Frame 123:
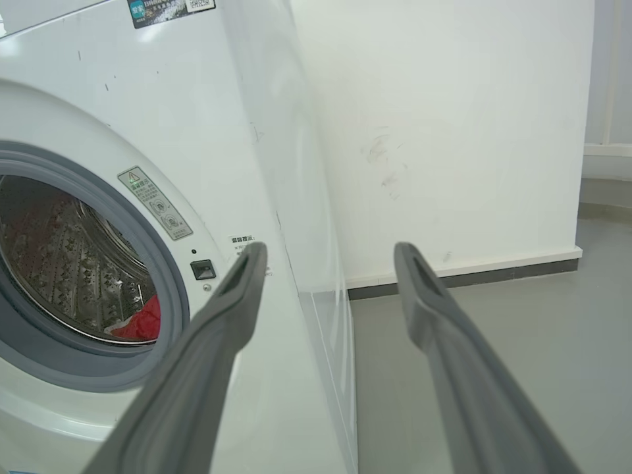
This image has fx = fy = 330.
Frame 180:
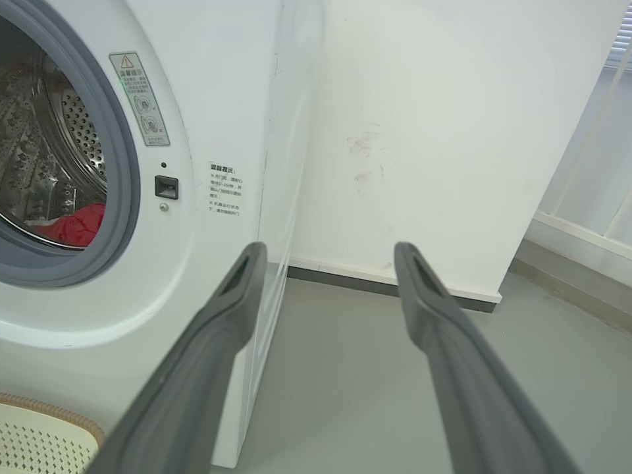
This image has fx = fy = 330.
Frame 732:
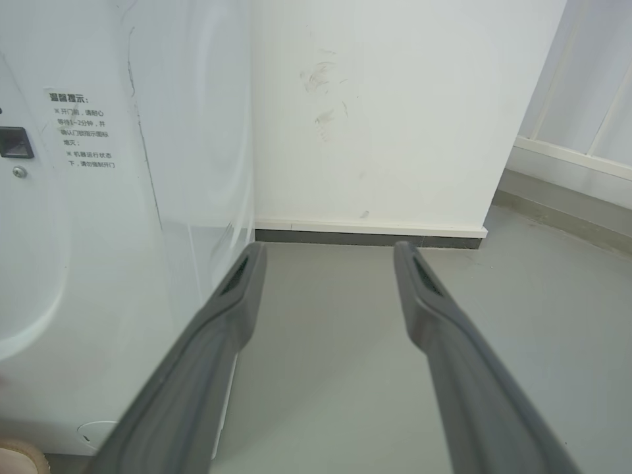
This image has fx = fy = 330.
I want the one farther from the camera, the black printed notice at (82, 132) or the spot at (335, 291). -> The spot at (335, 291).
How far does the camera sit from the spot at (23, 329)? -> Roughly 330 mm.
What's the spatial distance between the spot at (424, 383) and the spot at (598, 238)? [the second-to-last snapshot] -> Roughly 1114 mm.
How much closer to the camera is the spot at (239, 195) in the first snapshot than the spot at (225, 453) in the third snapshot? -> 207 mm.
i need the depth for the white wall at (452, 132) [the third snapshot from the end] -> Roughly 845 mm.
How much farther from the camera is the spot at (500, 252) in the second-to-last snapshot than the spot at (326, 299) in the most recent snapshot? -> 185 mm.
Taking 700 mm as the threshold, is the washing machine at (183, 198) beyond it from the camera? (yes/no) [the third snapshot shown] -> No.
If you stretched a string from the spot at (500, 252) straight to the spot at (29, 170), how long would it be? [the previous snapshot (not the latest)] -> Roughly 1201 mm.
